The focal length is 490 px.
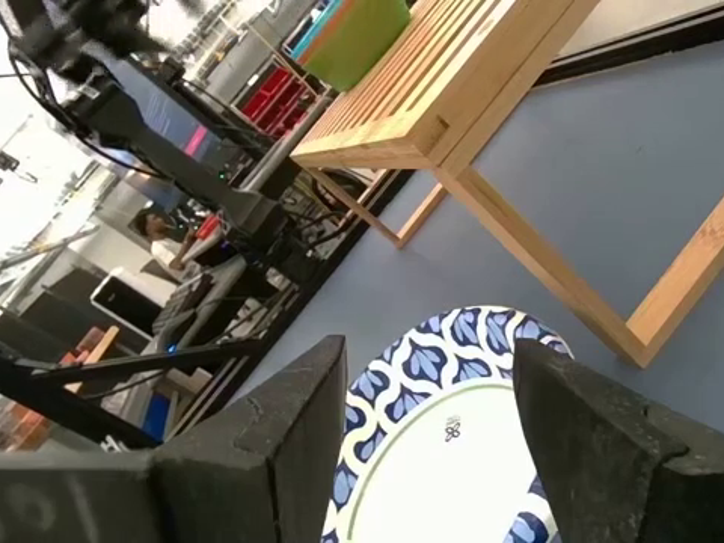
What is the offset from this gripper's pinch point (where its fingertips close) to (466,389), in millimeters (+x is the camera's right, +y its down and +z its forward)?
(46, 51, 176)

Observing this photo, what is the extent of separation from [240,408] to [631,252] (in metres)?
0.276

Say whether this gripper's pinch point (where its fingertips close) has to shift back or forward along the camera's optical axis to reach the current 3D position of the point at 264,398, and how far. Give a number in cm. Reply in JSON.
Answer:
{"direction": "back", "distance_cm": 3.2}

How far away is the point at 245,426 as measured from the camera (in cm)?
6.8

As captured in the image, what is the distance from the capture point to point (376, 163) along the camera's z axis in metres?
0.250

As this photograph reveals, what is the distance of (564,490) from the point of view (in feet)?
0.257

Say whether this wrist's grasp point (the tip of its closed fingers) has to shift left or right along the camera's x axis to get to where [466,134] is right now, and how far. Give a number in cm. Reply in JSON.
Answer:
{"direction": "right", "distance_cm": 2.4}

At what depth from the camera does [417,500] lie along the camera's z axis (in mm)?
264

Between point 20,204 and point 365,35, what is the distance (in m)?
4.010

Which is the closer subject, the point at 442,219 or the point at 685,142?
the point at 685,142

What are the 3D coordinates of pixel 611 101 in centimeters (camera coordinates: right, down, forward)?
(21.9, -14.8, 41.5)

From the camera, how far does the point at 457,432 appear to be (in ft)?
0.906

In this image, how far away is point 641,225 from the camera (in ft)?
0.952

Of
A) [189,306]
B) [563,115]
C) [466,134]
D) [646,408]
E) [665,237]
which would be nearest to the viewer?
[646,408]

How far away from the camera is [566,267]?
0.208m

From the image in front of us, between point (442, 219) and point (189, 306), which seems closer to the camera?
point (442, 219)

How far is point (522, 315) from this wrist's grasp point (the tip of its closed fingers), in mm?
141

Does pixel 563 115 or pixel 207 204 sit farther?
pixel 207 204

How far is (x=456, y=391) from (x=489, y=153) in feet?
1.149

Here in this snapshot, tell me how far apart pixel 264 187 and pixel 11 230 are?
3.301m

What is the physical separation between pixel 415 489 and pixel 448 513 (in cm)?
2.9

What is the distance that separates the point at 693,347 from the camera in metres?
0.214

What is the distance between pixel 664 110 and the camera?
0.346 meters

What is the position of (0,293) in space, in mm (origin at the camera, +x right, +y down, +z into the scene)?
(-2576, 157, 3583)

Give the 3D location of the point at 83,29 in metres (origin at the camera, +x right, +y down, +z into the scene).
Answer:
(-0.227, -0.198, 0.408)

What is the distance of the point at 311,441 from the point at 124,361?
76.3 centimetres

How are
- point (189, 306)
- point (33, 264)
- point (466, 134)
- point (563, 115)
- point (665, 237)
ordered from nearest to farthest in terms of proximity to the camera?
1. point (466, 134)
2. point (665, 237)
3. point (563, 115)
4. point (189, 306)
5. point (33, 264)
